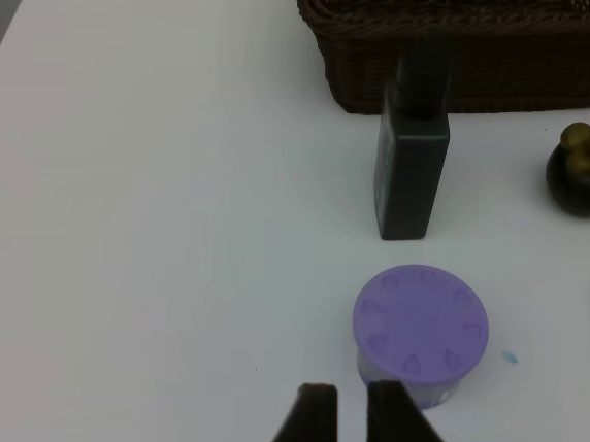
Would tapping the purple-lidded tub at (420,324) from the left move it closer to the middle of the image? -> no
On a round trip from its current spot to the bottle at (414,141) and back, does the gripper's return leg head left in the camera view? -> yes
To set a sponge in the opposite half of the image from the part of the dark basket at (526,56), should the robot put it in the left or right half? -> left
Seen through the front of a slide of this image, which side holds the purple-lidded tub at (420,324), left or right? -> right
